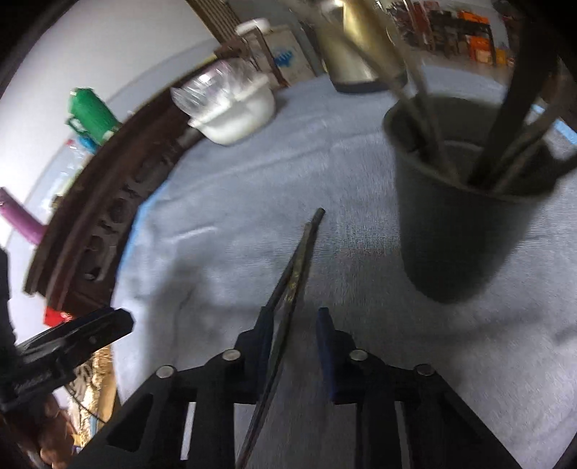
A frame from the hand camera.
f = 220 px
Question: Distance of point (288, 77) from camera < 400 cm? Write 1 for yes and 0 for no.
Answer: 1

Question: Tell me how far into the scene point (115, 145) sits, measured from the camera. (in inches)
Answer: 13.8 in

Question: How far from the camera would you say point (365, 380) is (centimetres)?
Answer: 6.5 cm

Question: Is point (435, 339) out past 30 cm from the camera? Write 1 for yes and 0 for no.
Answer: 0

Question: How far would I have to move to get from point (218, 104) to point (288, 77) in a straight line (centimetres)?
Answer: 176.1 cm

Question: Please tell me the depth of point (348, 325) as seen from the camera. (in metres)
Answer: 0.144 m

